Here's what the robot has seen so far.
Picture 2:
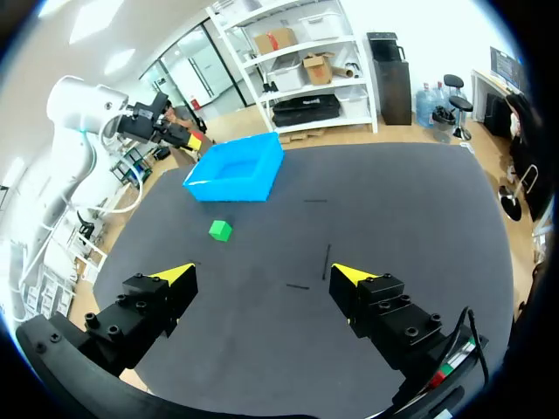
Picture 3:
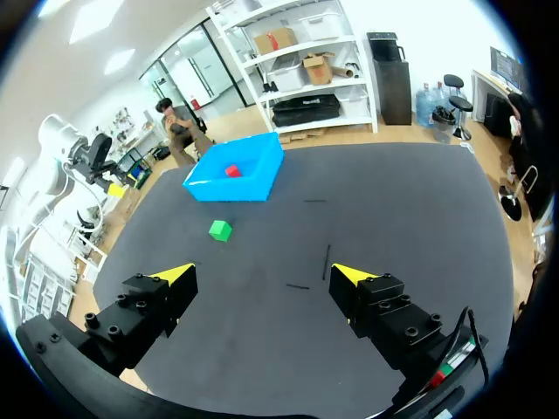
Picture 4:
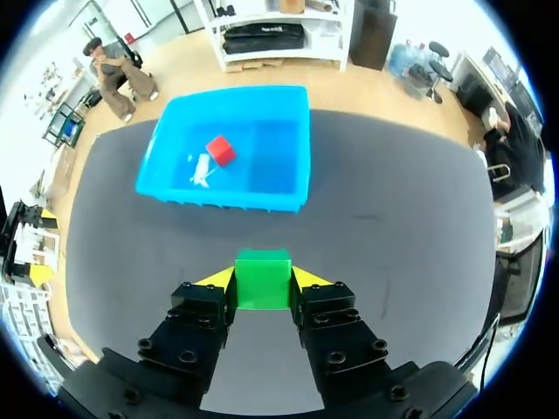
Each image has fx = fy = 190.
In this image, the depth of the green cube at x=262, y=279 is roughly 0.10 m.
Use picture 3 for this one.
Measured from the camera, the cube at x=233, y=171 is 0.46 m away.
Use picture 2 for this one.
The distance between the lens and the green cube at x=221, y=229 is 0.35 m.
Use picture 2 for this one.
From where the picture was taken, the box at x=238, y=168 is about 0.52 m away.
